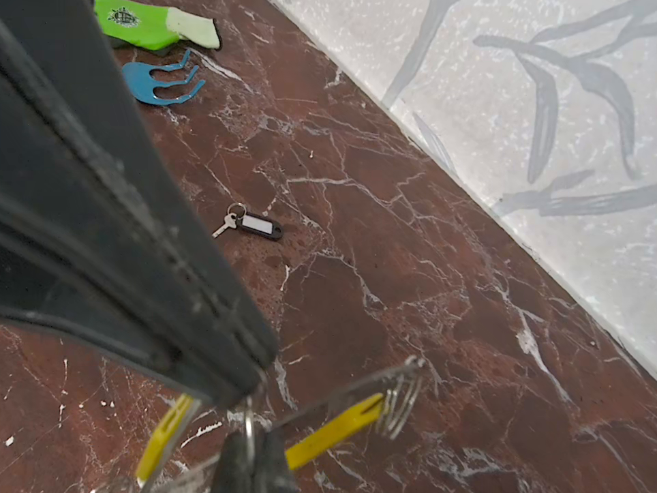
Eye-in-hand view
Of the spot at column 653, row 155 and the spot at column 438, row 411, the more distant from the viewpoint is the spot at column 653, row 155.
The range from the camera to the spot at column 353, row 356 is 41 cm.
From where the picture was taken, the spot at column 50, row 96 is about 6 cm away.
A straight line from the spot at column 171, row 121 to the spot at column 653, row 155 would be 49 cm long.
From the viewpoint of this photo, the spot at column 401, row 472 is 38 cm away.
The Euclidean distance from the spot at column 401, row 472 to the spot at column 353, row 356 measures 8 cm.
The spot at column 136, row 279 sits 6 cm from the camera.
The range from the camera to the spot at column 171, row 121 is 48 cm.
